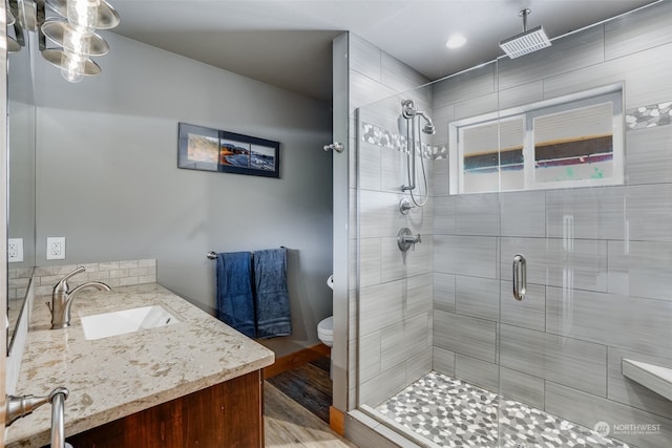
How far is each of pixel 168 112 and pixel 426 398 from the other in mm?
2596

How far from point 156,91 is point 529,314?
2.81 m

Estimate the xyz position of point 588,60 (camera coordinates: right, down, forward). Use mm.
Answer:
(1443, -936, 1766)

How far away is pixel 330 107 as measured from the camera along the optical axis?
3.07 meters

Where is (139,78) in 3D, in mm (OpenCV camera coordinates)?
(-1234, -915, 1937)

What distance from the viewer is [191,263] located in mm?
2143

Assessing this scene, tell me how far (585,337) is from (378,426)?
1325 millimetres

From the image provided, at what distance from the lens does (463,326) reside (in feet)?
7.68

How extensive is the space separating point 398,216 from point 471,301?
0.85 metres

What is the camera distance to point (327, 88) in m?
2.71

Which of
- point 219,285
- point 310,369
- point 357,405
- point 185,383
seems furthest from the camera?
point 310,369

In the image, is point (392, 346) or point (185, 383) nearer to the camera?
point (185, 383)

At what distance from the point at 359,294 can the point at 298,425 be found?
0.91 m

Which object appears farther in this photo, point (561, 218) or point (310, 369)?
point (310, 369)

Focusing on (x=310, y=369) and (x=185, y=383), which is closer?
(x=185, y=383)

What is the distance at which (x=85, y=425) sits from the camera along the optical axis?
0.65 metres

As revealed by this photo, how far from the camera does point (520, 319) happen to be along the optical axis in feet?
6.70

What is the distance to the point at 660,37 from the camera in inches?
61.1

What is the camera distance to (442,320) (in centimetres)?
243

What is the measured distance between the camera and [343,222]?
1906 millimetres

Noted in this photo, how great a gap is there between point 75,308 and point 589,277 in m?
2.71

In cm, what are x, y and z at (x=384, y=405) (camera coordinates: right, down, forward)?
(32, 119, 202)

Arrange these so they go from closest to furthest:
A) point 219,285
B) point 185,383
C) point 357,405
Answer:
1. point 185,383
2. point 357,405
3. point 219,285
